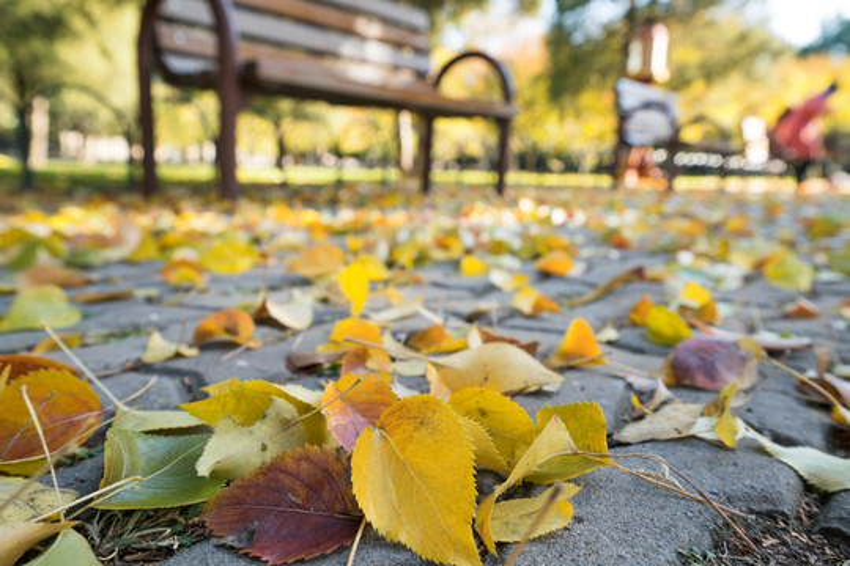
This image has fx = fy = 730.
> Report the longest visible dimension of the fallen leaf near (490, 371).
approximately 7.0 cm
> Not the pixel distance, the real one: how far is the fallen leaf near (490, 371) from the small twig near (41, 439)?
approximately 20.8 cm
> What is the length of the small twig near (41, 439) at its widest or tallest, whichever is longer?
approximately 6.0 cm
> Which one's nearer, the small twig near (41, 439) or the fallen leaf near (490, 371)?
the small twig
